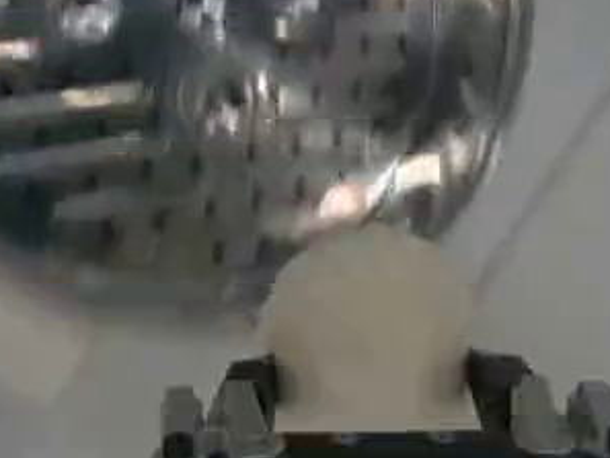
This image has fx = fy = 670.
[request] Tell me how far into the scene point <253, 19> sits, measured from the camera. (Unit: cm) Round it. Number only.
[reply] 33
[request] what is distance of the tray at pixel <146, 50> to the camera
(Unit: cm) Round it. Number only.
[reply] 31
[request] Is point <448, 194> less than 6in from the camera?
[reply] no
